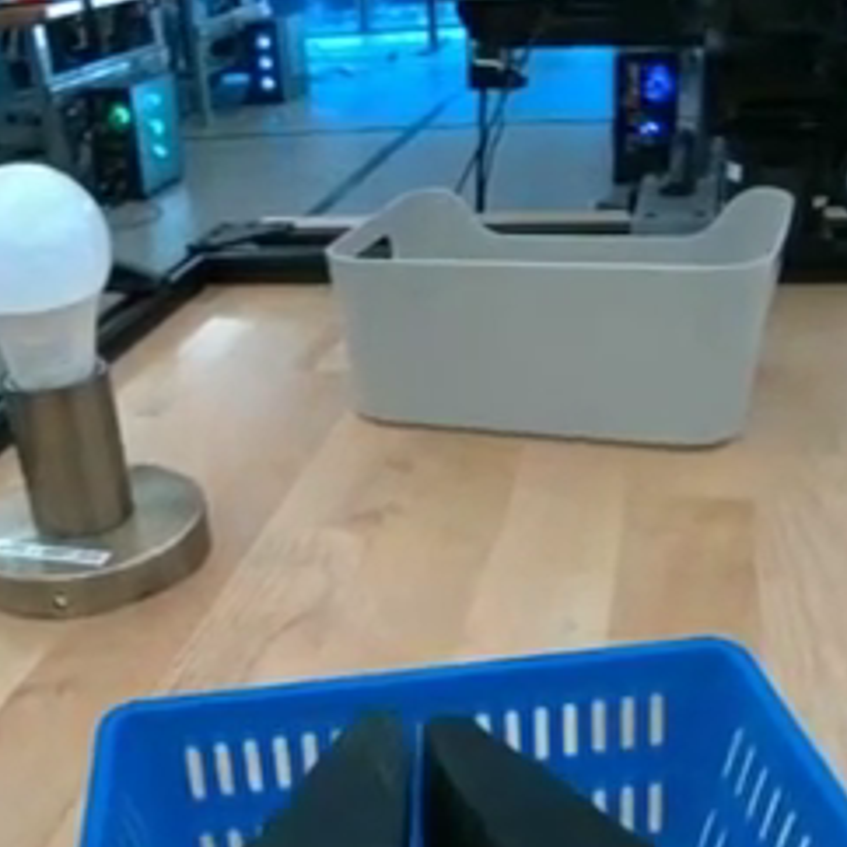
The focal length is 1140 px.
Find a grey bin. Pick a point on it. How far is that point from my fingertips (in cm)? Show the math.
Where the fingertips would meet: at (405, 752), depth ≈ 11.0 cm
Grey bin: at (519, 334), depth ≈ 49.0 cm
Ahead = object depth - fingertip depth = 49.0 - 11.0 = 38.0 cm
Right of the fingertips ≈ 8.5 cm
Down from the fingertips ≈ -11.4 cm
Distance = √(ahead² + right² + down²) = √(38.0² + 8.5² + (-11.4)²) = 40.6 cm
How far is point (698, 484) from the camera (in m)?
0.466
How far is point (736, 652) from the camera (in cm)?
26.8
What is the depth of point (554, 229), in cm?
76.9
